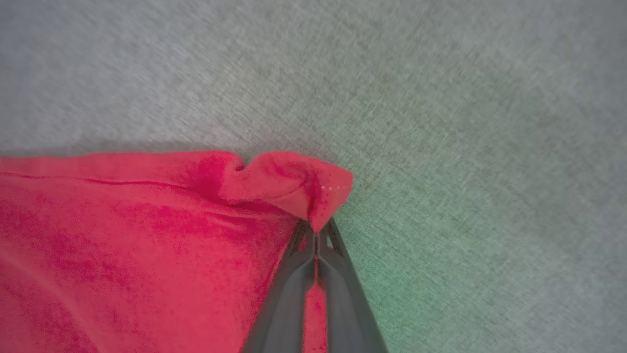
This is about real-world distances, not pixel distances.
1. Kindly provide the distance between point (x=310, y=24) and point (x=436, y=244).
That's roughly 0.106 metres.
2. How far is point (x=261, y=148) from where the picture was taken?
Around 0.099 metres.
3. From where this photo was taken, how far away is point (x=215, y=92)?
That's 0.096 metres.
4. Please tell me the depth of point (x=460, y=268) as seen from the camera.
That's 0.110 metres.
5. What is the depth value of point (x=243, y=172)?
Estimated at 0.094 metres.
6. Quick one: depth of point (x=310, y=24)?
I'd estimate 0.092 metres.
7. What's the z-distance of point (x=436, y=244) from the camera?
0.107 metres.
